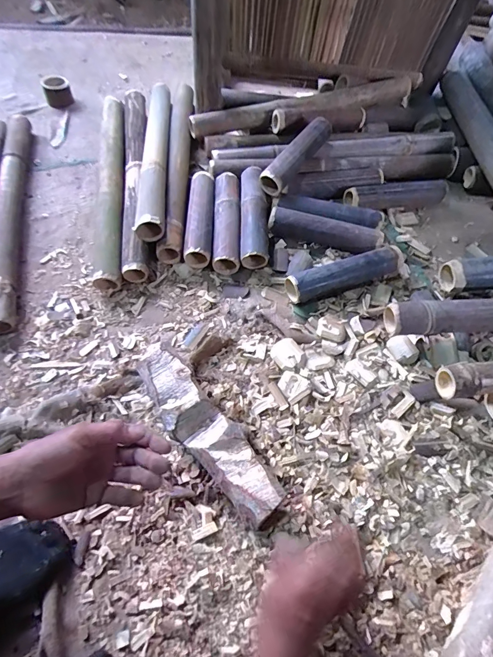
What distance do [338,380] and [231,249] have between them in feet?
1.128

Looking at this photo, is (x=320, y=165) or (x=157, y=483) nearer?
(x=157, y=483)

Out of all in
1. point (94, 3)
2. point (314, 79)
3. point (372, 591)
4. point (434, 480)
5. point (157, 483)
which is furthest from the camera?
point (94, 3)

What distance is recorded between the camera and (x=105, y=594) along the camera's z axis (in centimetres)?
51.9

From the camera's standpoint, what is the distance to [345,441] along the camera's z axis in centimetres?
63.9

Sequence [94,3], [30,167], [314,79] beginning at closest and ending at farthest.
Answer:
[30,167] < [314,79] < [94,3]

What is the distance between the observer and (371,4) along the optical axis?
0.950 meters

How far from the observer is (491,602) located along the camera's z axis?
0.497 metres

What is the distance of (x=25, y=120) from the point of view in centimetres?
101.5

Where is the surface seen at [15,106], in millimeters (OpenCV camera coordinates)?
(-650, -626, 1043)

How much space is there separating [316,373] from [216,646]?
43.7 cm

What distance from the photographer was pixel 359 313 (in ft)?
2.514

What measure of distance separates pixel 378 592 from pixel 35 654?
0.476 metres

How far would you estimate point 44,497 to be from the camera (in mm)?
364

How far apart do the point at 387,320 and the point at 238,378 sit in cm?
29.7

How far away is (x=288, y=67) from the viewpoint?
110.2 cm

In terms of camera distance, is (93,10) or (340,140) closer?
(340,140)

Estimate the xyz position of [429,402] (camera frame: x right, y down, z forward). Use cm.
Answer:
(34.0, 13.8, 68.5)

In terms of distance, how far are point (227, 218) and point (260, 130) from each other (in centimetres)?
35.9

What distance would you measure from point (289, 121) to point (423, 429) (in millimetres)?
793

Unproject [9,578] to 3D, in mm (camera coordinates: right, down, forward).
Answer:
(-313, 331, 489)

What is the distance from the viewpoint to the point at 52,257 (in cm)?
79.0

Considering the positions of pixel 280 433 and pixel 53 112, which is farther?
pixel 53 112
